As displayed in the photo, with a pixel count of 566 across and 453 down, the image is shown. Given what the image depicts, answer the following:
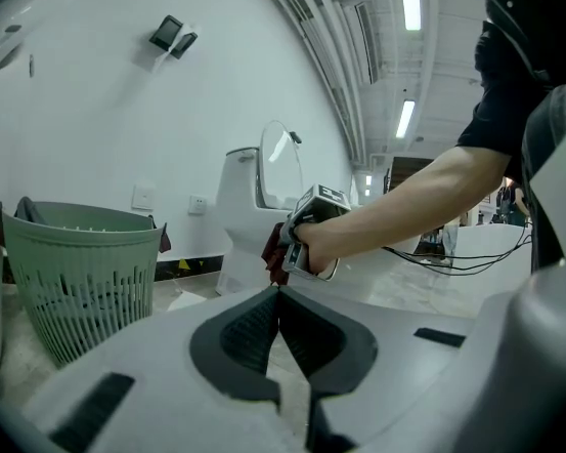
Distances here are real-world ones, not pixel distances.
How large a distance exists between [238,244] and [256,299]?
0.50 meters

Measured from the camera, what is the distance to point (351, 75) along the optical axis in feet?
4.92

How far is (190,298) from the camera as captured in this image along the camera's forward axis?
0.53 metres

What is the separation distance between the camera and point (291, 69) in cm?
108.1

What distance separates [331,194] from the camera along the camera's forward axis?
0.869 feet

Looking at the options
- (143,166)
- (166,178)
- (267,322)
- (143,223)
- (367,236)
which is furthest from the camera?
(166,178)

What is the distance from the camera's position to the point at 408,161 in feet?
12.04

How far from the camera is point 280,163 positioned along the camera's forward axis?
635 millimetres

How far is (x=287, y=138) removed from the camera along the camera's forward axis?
2.305 feet

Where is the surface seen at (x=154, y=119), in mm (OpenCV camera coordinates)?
(-512, -417, 414)

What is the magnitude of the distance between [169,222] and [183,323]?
2.247 ft

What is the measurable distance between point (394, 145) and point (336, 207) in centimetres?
462.3

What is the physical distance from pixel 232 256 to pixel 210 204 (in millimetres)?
317

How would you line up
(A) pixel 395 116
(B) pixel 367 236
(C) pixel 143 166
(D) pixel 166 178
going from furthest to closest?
(A) pixel 395 116 → (D) pixel 166 178 → (C) pixel 143 166 → (B) pixel 367 236

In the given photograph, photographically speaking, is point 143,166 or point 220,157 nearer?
point 143,166

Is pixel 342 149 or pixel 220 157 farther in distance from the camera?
pixel 342 149

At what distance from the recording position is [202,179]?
67.8cm

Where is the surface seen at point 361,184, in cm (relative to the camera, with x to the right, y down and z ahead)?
(277.7, -141.2, 501.1)

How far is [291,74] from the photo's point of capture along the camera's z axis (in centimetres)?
109.6

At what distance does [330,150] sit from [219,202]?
2384 millimetres

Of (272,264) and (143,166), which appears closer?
(272,264)

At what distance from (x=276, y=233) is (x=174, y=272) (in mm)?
588

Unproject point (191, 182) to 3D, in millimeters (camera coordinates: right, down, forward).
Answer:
(-424, -198, 636)
